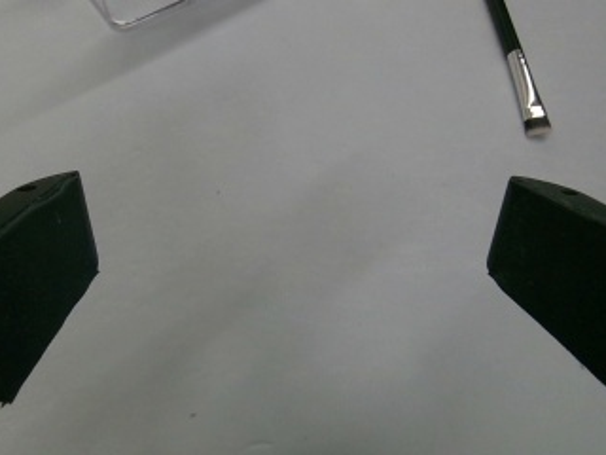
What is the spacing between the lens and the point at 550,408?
161mm

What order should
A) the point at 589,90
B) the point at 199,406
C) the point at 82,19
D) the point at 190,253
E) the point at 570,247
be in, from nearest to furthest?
1. the point at 570,247
2. the point at 199,406
3. the point at 190,253
4. the point at 82,19
5. the point at 589,90

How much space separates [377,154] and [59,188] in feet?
0.475

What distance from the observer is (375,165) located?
0.191 meters

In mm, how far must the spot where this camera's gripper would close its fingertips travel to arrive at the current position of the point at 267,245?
63

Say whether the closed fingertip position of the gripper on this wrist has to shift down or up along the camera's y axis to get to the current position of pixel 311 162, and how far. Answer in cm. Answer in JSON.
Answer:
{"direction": "up", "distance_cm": 2.5}

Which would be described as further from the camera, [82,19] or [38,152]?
[82,19]

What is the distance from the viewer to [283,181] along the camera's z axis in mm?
181

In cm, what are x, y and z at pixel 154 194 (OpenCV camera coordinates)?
(-6.3, -1.4, 16.9)

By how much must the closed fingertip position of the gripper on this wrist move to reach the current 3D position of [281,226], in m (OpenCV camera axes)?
(-0.005, 0.004, 0.065)

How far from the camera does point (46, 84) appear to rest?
182mm

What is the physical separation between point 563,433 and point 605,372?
0.363ft

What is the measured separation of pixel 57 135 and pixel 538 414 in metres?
0.225

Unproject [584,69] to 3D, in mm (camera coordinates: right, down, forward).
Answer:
(150, -85, 232)

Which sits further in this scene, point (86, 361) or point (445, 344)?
point (445, 344)

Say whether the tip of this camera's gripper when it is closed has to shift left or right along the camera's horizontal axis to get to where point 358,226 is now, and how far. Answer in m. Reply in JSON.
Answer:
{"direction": "right", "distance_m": 0.028}

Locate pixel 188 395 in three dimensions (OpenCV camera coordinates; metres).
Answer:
(-0.041, 0.060, 0.143)

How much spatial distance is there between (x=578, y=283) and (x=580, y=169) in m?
0.159

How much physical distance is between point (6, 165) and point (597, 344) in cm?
20.3

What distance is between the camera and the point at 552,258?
8.1 centimetres

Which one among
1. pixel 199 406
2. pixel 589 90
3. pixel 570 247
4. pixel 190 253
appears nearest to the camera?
pixel 570 247

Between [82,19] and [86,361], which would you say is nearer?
[86,361]

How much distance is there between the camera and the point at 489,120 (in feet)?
0.689

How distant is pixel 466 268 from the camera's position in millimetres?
178

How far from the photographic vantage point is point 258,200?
17.5 cm

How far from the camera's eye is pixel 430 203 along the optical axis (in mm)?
187

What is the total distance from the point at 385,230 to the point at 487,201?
5.1cm
